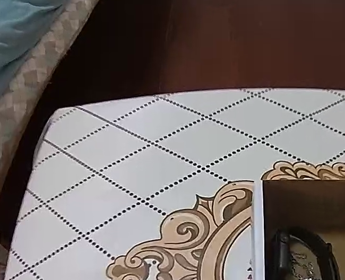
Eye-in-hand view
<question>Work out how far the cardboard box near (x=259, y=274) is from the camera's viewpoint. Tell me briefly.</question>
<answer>About 16.4 cm from the camera.</answer>
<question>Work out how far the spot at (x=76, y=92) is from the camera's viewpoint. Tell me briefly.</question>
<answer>About 118.3 cm from the camera.</answer>
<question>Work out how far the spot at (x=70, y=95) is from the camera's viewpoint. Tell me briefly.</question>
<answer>About 117.9 cm from the camera.</answer>
